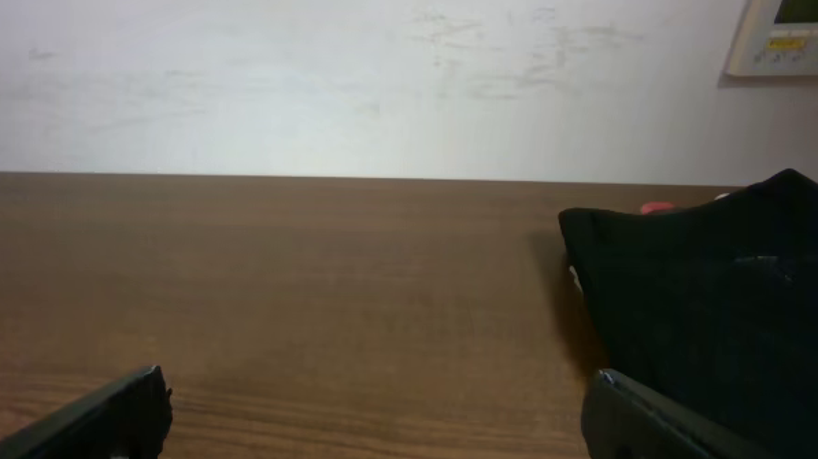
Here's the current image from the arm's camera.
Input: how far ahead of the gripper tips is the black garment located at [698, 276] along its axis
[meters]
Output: Approx. 0.248 meters
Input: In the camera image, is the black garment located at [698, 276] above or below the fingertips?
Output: Above
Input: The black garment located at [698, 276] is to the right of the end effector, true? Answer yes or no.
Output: Yes
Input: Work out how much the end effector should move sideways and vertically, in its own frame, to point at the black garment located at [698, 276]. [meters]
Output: 0.267 meters right / 0.118 meters down
